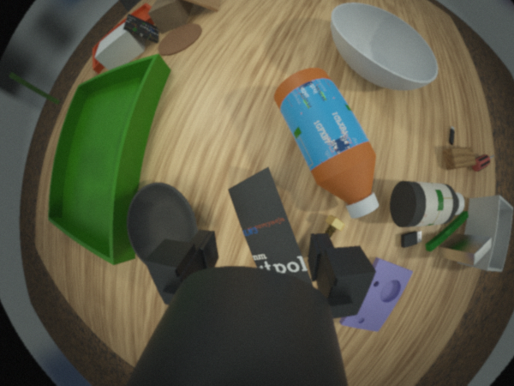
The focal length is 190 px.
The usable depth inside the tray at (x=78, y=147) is 0.036 m.
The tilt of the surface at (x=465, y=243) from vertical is 0 deg.
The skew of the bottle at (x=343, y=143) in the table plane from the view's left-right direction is 67 deg.
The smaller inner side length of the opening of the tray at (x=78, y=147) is 0.243 m.
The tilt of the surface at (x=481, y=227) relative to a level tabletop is 90 deg.
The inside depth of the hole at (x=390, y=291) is 0.007 m.
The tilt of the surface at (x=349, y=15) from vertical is 18 deg.
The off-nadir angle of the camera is 8 deg.
